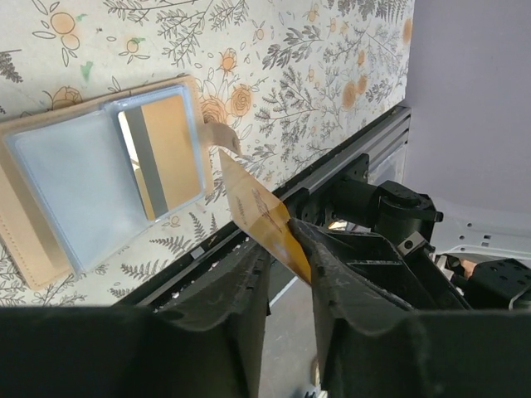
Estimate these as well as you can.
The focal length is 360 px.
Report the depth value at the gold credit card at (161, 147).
26.4 cm
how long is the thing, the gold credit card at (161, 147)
8.4 cm
